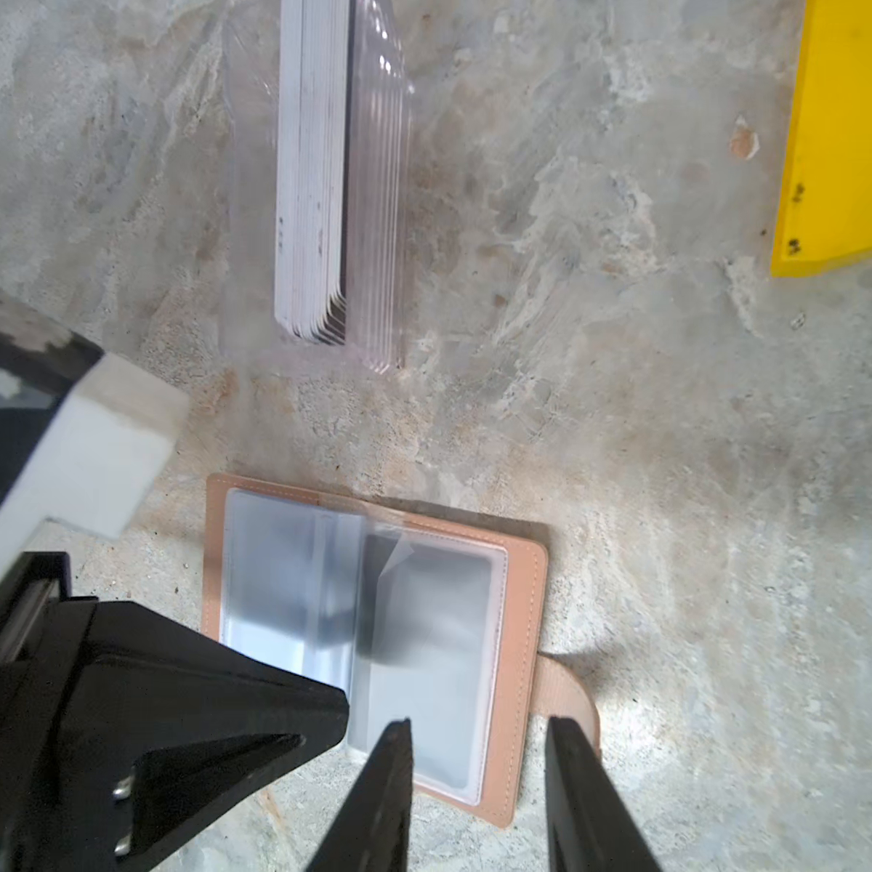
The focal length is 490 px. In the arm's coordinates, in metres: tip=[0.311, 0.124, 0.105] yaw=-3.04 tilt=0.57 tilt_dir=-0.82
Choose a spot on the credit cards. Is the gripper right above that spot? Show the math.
Credit cards: at (312, 174)
Spot straight below the gripper: (563, 609)
Offset right in the image ≈ -0.050 m
Offset up in the image ≈ 0.120 m
Image right, in the arm's axes = (cos(yaw), sin(yaw)) = (cos(-3.04), sin(-3.04)) = (-0.995, -0.101)
Image up, in the arm's axes = (-sin(yaw), cos(yaw)) = (0.101, -0.995)
Move = offset right × image right + offset up × image up = -0.050 × (-0.995, -0.101) + 0.120 × (0.101, -0.995) = (0.062, -0.114) m
Target = tip + move = (0.311, 0.124) + (0.062, -0.114) = (0.373, 0.010) m
Length of the move = √(0.062² + (-0.114)²) = 0.130 m
Lined up (within 0.02 m)? 0.130 ≥ 0.02, so no
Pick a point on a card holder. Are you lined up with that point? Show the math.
Card holder: at (528, 604)
Spot straight below the gripper: (563, 609)
Offset right in the image ≈ -0.012 m
Offset up in the image ≈ 0.002 m
Image right, in the arm's axes = (cos(yaw), sin(yaw)) = (cos(-3.04), sin(-3.04)) = (-0.995, -0.101)
Image up, in the arm's axes = (-sin(yaw), cos(yaw)) = (0.101, -0.995)
Move = offset right × image right + offset up × image up = -0.012 × (-0.995, -0.101) + 0.002 × (0.101, -0.995) = (0.012, -0.001) m
Target = tip + move = (0.311, 0.124) + (0.012, -0.001) = (0.323, 0.123) m
Length of the move = √(0.012² + (-0.001)²) = 0.012 m
Lined up (within 0.02 m)? 0.012 < 0.02, so yes
